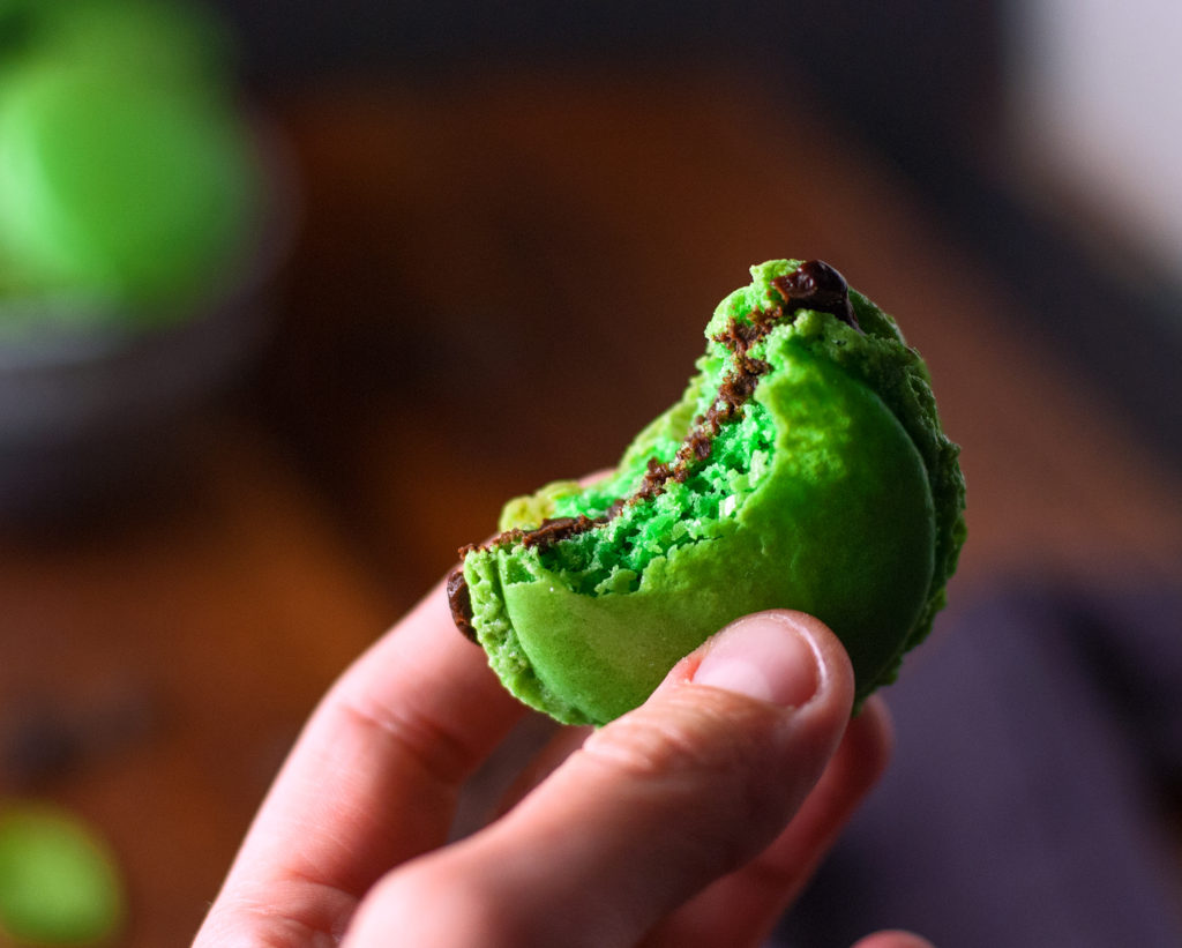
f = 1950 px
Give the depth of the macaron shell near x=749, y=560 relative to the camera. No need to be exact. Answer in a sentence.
The depth is 20 centimeters.
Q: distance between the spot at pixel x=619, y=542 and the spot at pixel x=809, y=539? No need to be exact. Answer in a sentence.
My estimate is 2 centimeters.
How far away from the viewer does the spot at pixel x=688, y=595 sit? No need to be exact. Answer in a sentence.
It's about 20 centimeters away.
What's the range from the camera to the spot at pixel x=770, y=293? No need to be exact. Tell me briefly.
Roughly 20 centimeters from the viewpoint.
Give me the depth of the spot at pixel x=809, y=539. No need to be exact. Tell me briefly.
Maybe 19 centimeters.
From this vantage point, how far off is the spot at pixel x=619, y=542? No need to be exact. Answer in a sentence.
That's 20 centimeters.
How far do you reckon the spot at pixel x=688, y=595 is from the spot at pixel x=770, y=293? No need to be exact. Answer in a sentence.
I'd say 3 centimeters.
